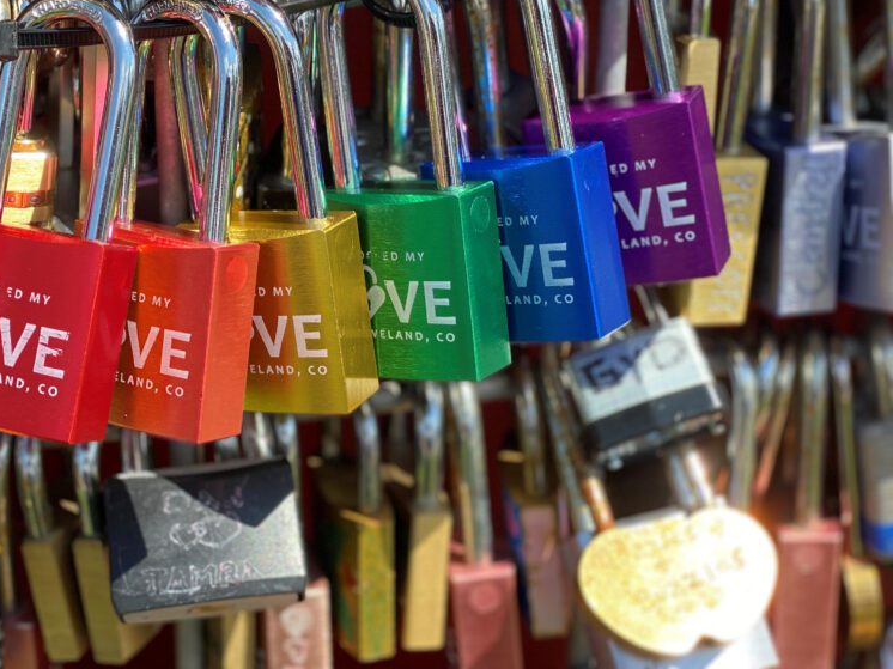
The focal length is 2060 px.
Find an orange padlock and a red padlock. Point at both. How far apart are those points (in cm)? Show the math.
Orange padlock: pixel (190, 275), depth ~ 36.7 cm
Red padlock: pixel (32, 279), depth ~ 36.6 cm
Gap in the image plane ~ 2.8 cm
Depth gap = 36.7 - 36.6 = 0.1 cm
Distance = sqrt(gap in the image plane**2 + depth gap**2) = sqrt(2.8**2 + 0.1**2) = 2.8 cm
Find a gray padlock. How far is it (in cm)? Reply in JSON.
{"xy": [800, 163], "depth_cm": 45.3}
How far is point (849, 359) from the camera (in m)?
0.492
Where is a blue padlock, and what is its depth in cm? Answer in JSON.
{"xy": [546, 182], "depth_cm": 38.9}
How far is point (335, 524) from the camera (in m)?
0.469
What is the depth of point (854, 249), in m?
0.459
